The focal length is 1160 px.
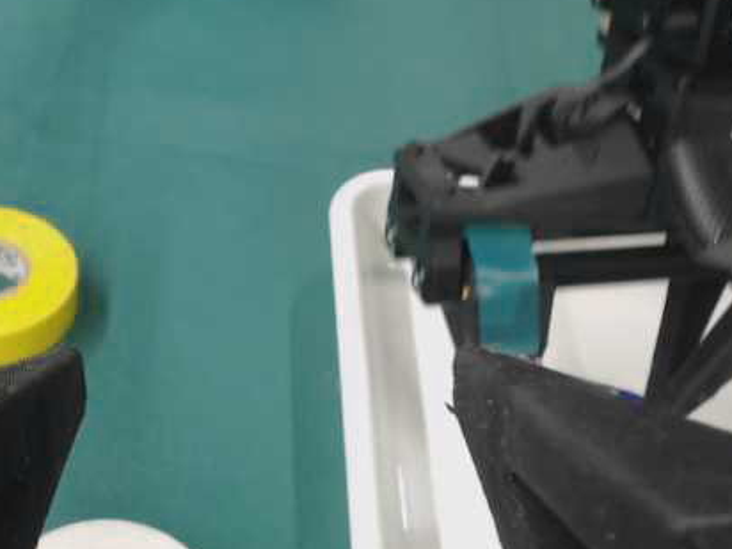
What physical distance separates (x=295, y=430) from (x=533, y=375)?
310mm

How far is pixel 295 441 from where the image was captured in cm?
43.3

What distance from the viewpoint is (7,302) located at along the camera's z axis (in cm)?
43.2

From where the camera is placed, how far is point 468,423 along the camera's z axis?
5.94 inches

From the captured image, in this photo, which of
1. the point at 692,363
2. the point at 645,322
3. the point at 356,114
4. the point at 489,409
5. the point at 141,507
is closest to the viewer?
the point at 489,409

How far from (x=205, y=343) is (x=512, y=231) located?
176 millimetres

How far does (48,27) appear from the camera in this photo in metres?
0.59

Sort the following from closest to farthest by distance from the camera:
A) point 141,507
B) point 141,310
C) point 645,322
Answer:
point 141,507, point 141,310, point 645,322

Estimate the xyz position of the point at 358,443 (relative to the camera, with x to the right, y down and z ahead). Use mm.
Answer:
(-3, 56, 384)

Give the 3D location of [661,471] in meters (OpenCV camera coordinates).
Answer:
(0.025, 0.017, 0.099)

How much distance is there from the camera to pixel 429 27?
2.142 feet

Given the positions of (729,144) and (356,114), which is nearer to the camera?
(729,144)

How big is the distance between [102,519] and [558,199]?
19.2 cm

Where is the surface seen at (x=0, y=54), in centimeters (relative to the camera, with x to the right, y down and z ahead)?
(-18.1, -10.9, 56.8)

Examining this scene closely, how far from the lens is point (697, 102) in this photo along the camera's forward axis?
1.019ft

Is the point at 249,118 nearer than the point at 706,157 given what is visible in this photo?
No

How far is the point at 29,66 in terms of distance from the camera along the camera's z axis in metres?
0.56

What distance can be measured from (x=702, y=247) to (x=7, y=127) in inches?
13.69

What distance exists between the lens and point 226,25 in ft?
2.03

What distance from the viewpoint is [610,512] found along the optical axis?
101 millimetres

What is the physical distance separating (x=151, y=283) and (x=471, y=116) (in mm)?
208

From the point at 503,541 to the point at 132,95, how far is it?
0.46 m

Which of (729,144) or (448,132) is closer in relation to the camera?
(729,144)
